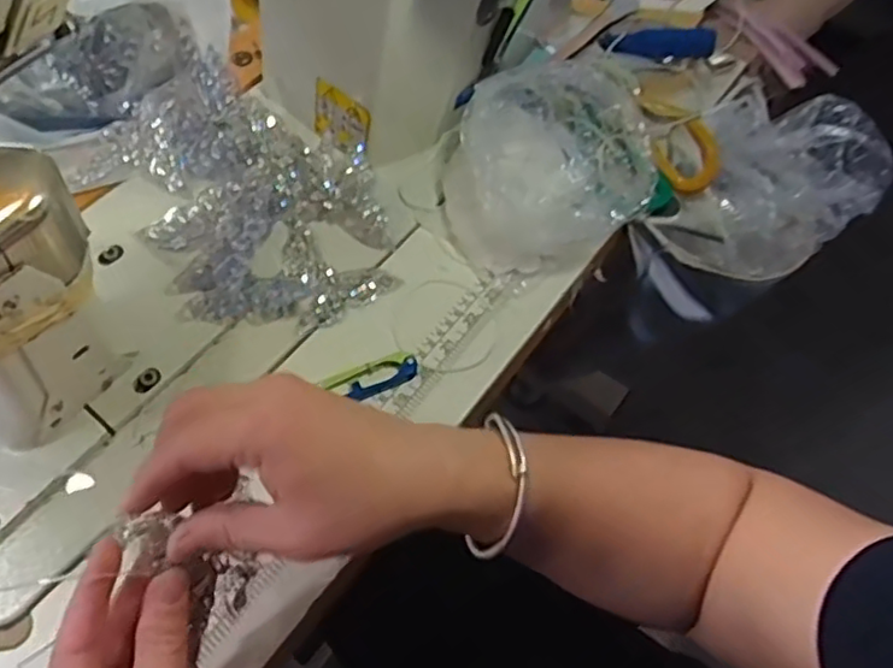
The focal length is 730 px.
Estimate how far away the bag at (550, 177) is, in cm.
50.8
